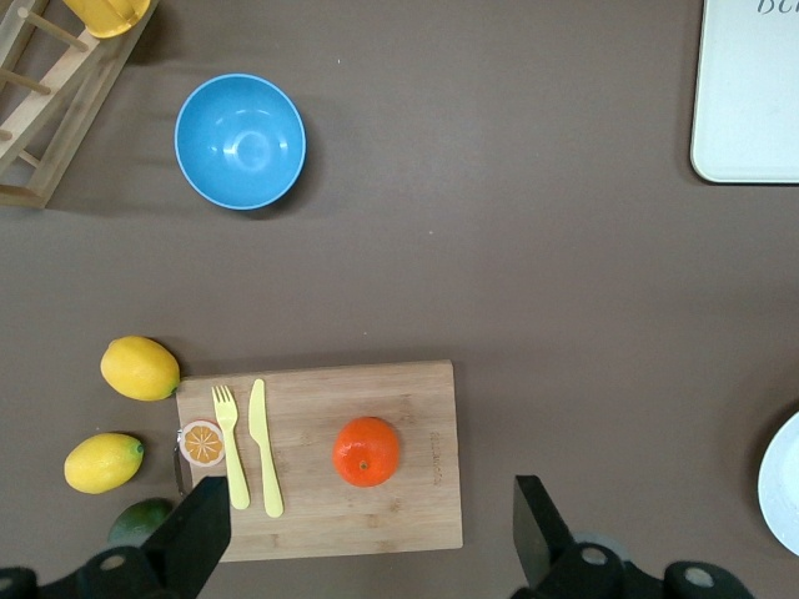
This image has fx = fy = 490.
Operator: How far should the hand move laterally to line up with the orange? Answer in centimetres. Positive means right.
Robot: -3.0
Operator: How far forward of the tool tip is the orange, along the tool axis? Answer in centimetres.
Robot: 34.3
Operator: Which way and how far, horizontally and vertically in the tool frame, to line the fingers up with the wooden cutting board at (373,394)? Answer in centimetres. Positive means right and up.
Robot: -2.5, -7.9
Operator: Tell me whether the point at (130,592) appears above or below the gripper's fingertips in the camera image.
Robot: below
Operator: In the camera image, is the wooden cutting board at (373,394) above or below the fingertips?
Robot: above
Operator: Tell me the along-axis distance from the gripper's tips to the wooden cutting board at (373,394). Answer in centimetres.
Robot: 39.9
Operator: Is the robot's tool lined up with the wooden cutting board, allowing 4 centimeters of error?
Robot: no
